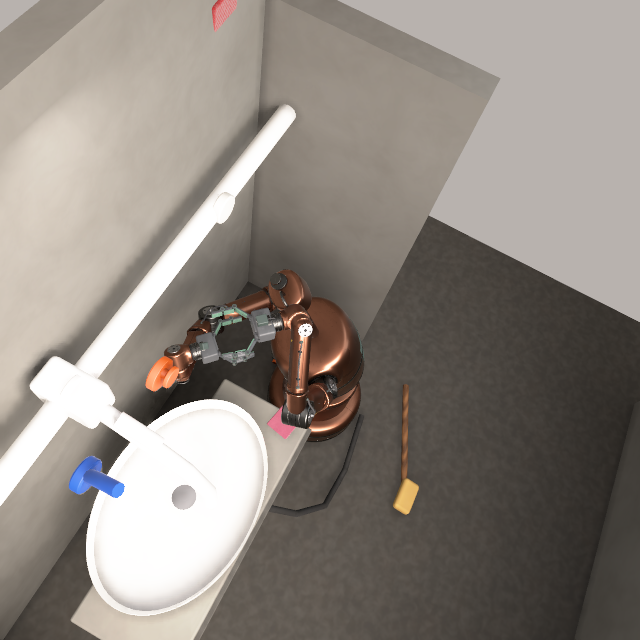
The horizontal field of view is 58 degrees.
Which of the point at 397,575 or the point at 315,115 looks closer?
the point at 315,115

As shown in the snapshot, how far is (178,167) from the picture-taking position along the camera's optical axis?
6.368 feet

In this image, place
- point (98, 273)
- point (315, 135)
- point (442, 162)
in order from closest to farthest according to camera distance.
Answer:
1. point (98, 273)
2. point (442, 162)
3. point (315, 135)

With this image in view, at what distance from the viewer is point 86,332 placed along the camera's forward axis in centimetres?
191.2

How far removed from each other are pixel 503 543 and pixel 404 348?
1.229 m

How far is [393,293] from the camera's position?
3760mm

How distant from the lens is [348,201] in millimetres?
2560

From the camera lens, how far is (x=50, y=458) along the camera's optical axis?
84.58 inches

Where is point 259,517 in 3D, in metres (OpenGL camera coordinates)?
(-0.251, -0.819, -2.404)

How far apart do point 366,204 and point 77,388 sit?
4.669ft

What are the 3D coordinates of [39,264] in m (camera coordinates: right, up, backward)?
(-0.714, 0.141, -1.476)

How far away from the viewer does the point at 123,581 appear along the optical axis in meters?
2.211

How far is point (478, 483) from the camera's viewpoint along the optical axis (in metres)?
3.303

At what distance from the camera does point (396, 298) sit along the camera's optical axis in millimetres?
3748

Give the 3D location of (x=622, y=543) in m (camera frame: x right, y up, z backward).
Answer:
(1.588, -1.173, -3.042)

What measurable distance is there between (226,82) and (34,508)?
1747mm

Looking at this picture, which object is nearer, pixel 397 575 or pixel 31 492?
pixel 31 492

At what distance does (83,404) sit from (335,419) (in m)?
1.696

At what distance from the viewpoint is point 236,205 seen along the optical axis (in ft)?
8.866

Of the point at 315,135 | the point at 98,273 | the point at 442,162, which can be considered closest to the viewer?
the point at 98,273

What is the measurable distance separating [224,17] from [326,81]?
1.546 feet

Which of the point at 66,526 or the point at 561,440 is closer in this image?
the point at 66,526

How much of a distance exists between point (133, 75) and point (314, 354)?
1.283 m
